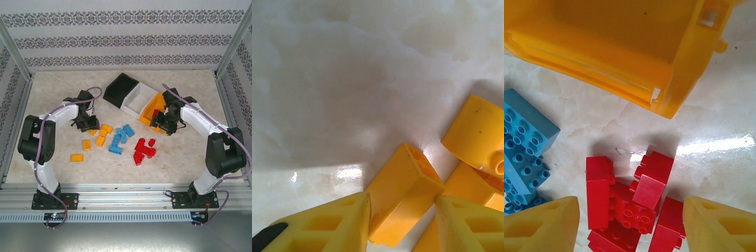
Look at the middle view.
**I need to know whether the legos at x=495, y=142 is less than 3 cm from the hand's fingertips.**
No.

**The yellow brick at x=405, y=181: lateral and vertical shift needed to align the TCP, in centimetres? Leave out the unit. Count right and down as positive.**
(+0.0, -1.2)

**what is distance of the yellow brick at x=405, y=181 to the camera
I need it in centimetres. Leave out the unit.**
9.0

